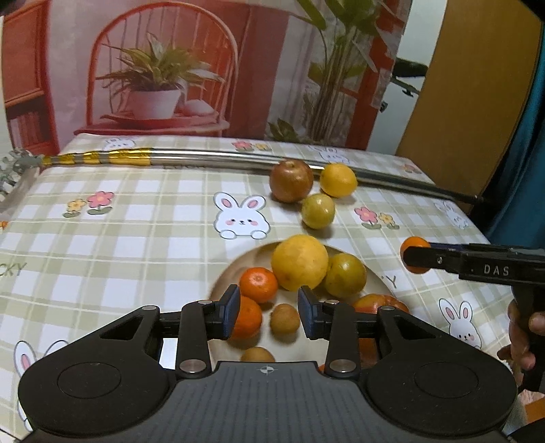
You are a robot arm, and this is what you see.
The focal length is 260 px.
A grasp on the small brown fruit seen at [290, 180] requires a jaw opening of about 6.1 centimeters.
A grasp on the yellow-green fruit seen at [318, 207] requires a jaw opening of about 4.4 centimeters.
A grasp on the yellow lemon seen at [337, 179] requires a jaw opening of about 6.2 centimeters.
The small brown fruit seen at [290, 180] sits 34.2 centimeters from the camera.
